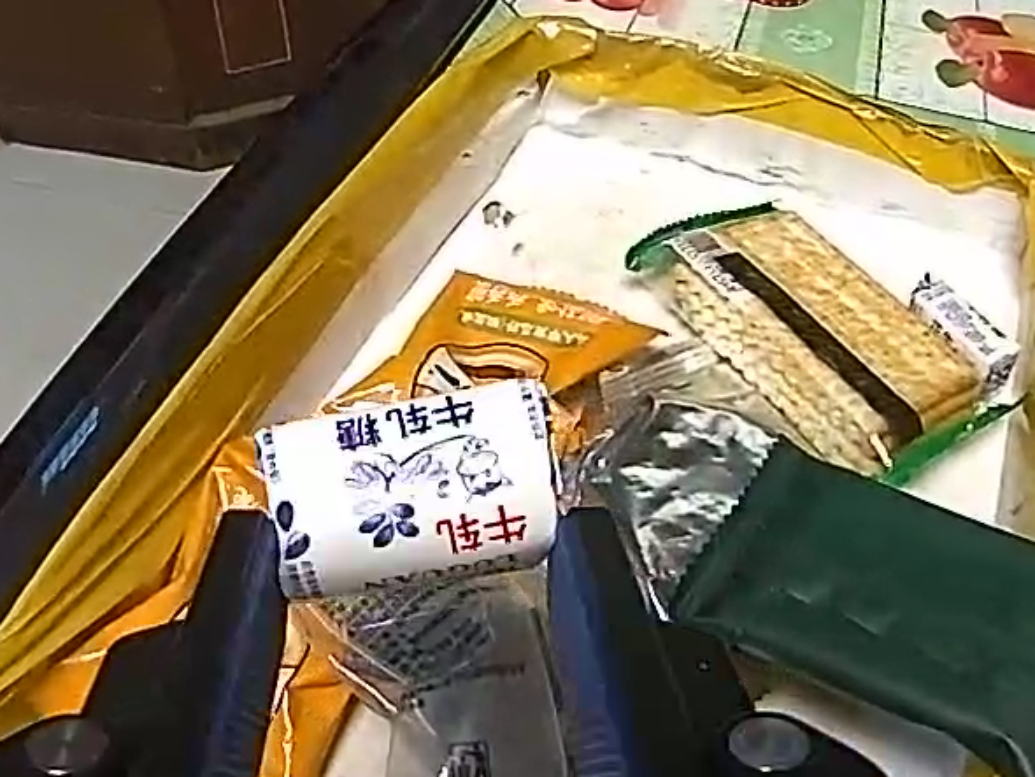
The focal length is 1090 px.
Which vertical edge of the frame is not the closest one to the cracker pack, right or left? Left
If the orange packet at pixel (506, 341) tows the cracker pack behind it, which way is the pair heading in the image, right or left? Left
In pixel coordinates, is x of the orange packet at pixel (506, 341) minus x of the dark green pouch positive or negative? Negative
With 12 o'clock as straight ahead, which is closer to the direction of the dark green pouch for a viewer in front of the camera looking back at it: 9 o'clock or 3 o'clock? 9 o'clock
To touch the cracker pack, would the camera have to travel farther than the dark green pouch is from it? Yes
